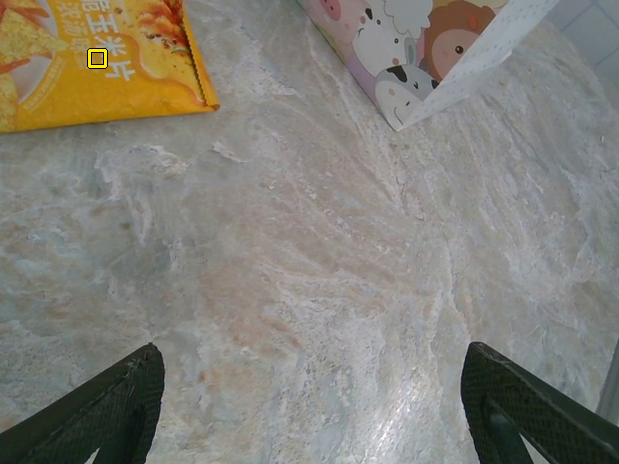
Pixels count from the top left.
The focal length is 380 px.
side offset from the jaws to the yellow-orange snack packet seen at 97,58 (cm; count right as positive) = -12.8
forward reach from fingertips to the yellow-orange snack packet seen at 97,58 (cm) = 17.6
